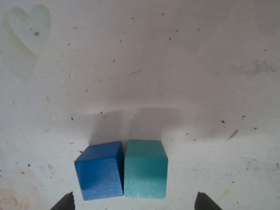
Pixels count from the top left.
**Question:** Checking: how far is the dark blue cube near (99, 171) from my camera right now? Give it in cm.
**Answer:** Roughly 9.7 cm from the viewpoint.

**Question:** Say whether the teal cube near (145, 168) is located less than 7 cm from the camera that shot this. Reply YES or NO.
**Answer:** NO.

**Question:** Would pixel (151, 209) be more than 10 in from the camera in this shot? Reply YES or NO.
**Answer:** NO.

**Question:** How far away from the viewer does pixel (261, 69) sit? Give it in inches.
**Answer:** Close to 4.7 in.

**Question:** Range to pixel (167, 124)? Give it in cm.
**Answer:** Maybe 12.4 cm.

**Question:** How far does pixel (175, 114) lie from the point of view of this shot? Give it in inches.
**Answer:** Somewhere near 4.9 in.

